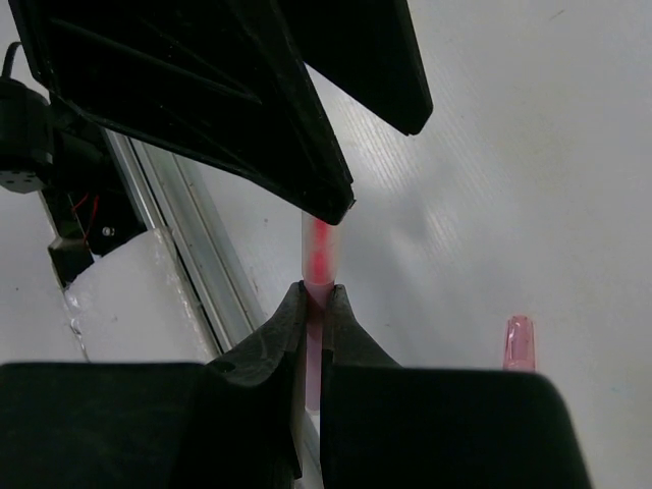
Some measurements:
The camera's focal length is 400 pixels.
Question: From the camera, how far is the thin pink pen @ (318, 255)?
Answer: 13.0 centimeters

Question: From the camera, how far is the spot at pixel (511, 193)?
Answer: 36.2 centimeters

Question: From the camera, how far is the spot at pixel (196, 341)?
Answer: 41.4 centimeters

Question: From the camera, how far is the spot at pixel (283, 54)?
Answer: 8.6 centimeters

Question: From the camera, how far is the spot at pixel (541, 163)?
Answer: 35.8 centimeters

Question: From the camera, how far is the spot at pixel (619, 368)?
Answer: 33.2 centimeters

